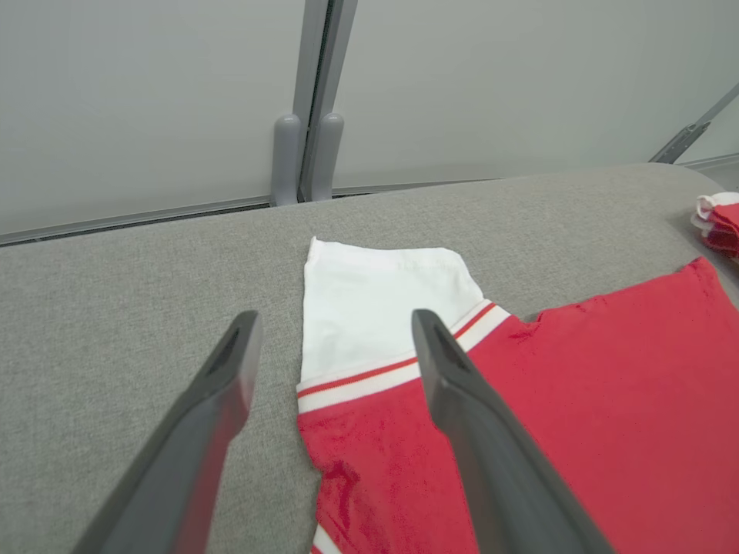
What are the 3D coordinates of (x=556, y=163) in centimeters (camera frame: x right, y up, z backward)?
(45.7, 27.9, -95.5)

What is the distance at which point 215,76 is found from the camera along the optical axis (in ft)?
1.51

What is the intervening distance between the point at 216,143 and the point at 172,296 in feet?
1.24

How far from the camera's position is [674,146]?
106.7cm

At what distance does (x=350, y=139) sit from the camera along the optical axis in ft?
2.10

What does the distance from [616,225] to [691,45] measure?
0.70 metres

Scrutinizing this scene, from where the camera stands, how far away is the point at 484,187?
405 millimetres

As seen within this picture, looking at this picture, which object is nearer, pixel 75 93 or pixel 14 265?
pixel 14 265

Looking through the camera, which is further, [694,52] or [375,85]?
[694,52]

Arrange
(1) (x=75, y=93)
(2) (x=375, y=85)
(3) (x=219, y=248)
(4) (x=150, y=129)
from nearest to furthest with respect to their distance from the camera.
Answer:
(3) (x=219, y=248), (1) (x=75, y=93), (4) (x=150, y=129), (2) (x=375, y=85)

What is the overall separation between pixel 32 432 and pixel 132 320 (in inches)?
2.99

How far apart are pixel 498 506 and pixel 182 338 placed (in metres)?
0.21

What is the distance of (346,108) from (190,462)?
0.60 meters

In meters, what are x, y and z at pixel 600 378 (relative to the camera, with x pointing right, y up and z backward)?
(0.164, -0.072, -0.271)

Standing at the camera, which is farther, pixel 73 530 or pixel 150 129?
pixel 150 129

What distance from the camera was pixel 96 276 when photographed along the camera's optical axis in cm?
23.5

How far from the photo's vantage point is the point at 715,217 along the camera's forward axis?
39.3 centimetres

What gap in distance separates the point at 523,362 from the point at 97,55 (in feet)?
1.68

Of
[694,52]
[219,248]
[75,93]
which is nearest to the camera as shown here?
[219,248]

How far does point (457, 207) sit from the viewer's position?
1.190 feet

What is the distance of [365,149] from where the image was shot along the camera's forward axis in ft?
2.20

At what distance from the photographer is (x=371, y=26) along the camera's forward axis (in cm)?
49.7

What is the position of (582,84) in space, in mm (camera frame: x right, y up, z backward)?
(413, 376, -757)
